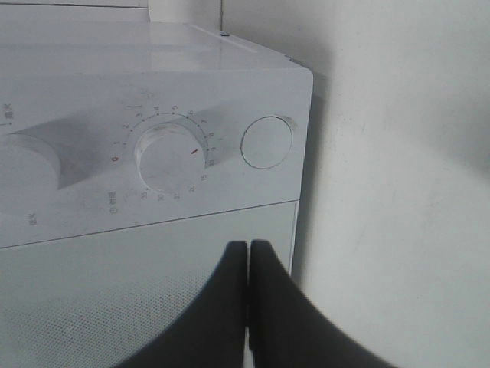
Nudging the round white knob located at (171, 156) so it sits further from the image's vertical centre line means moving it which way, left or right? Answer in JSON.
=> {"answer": "left"}
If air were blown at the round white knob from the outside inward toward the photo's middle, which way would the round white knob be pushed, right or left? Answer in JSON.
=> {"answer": "right"}
